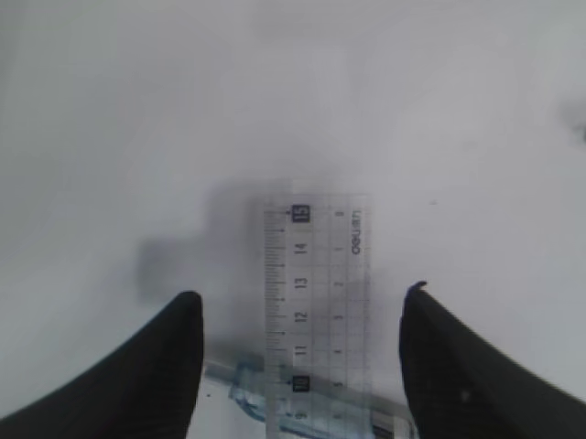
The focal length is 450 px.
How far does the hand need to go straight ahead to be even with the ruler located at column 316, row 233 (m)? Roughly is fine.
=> 0.02 m from the fingertips.
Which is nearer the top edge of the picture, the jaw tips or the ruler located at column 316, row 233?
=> The ruler located at column 316, row 233 is closer to the top edge than the jaw tips.
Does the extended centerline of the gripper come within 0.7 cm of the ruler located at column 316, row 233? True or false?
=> false
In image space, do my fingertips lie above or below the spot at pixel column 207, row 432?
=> In the image, the fingertips are above the spot at pixel column 207, row 432.
